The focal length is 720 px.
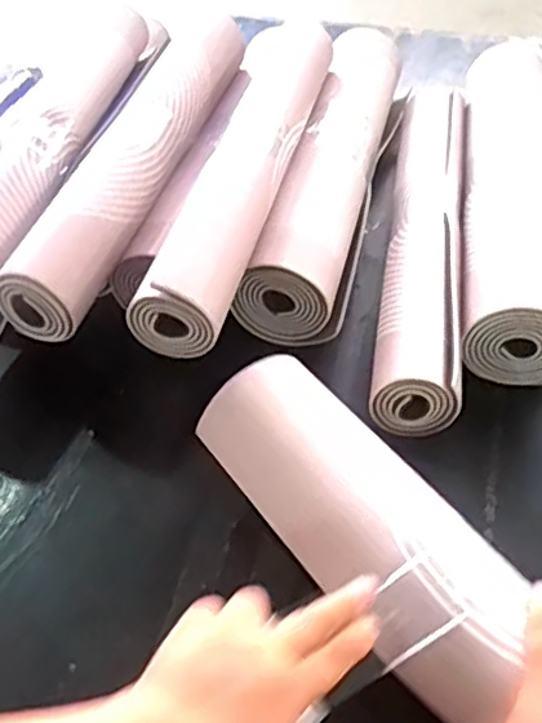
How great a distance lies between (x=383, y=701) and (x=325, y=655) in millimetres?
112

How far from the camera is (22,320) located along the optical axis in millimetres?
630

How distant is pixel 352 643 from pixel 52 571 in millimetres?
292

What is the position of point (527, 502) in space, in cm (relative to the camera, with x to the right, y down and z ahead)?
(22.0, 12.1, 61.8)

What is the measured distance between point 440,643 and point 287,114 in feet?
1.813

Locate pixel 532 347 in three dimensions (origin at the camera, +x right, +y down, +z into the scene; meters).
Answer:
(0.237, -0.012, 0.655)

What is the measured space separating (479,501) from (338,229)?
1.002 feet

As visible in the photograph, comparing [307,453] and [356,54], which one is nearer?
[307,453]

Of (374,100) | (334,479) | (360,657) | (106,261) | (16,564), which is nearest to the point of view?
(360,657)

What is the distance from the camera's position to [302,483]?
0.521 m

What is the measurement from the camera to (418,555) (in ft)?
1.541

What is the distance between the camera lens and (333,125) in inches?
33.52

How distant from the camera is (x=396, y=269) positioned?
2.384ft

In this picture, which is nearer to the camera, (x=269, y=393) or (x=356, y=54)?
(x=269, y=393)

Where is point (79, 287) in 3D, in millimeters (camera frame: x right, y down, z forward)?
(-168, -65, 638)

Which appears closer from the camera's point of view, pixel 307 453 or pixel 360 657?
pixel 360 657

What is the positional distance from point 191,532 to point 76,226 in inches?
11.26

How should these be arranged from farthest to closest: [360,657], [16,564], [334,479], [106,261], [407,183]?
[407,183], [106,261], [16,564], [334,479], [360,657]

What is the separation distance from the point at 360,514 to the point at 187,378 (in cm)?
25.4

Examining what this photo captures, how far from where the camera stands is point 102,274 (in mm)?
671

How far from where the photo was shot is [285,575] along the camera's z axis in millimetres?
581

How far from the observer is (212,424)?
57.6 centimetres

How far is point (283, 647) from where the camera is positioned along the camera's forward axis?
0.398m
